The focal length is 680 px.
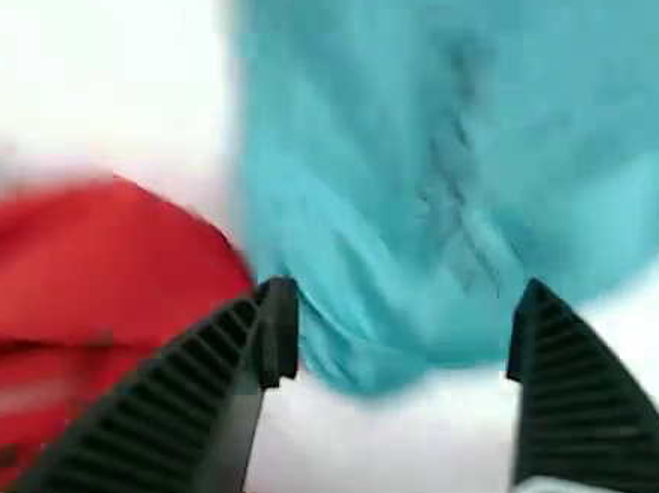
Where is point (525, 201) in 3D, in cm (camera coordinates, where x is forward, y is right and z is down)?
(21.7, 6.3, -1.4)

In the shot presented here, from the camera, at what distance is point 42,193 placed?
0.647 ft

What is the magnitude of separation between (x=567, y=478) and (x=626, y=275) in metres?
0.161

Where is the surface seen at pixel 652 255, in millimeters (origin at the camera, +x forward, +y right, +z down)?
(224, 105, 3)

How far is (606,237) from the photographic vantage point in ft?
0.716

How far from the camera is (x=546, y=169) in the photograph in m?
0.212

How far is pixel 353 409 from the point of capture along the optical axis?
0.858ft

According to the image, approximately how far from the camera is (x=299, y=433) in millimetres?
268

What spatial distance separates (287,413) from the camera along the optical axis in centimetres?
26.5

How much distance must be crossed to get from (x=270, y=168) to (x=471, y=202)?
0.217 feet

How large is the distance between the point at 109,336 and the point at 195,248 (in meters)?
0.040

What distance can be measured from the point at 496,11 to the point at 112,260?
0.429 ft

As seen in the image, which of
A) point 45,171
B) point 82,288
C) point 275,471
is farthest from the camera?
point 275,471

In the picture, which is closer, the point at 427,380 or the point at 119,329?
the point at 119,329

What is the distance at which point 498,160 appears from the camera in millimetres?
213

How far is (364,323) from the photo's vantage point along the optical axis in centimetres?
23.1

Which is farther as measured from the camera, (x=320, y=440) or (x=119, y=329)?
(x=320, y=440)

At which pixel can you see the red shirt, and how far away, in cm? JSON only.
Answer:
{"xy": [29, 294], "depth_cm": 17.8}
